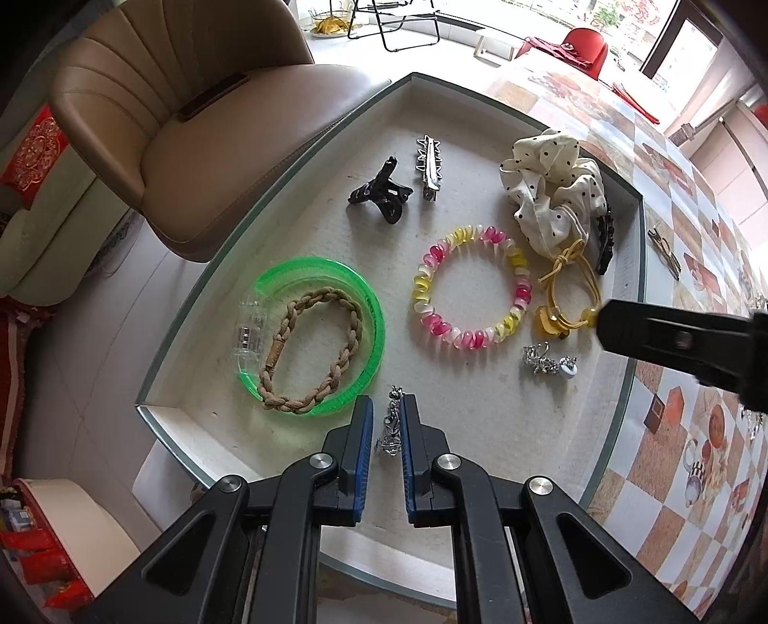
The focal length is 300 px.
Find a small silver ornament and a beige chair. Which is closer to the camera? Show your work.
Small silver ornament: at (391, 427), depth ≈ 13.3 cm
Beige chair: at (192, 120), depth ≈ 36.9 cm
Compare the depths: 13.3 < 36.9
Closer to the camera: small silver ornament
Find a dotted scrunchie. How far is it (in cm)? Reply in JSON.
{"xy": [552, 192], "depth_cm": 14.8}
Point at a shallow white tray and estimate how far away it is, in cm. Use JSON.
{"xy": [202, 423], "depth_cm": 13.1}
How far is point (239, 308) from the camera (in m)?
0.13
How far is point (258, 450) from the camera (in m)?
0.13
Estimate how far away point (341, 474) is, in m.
0.08
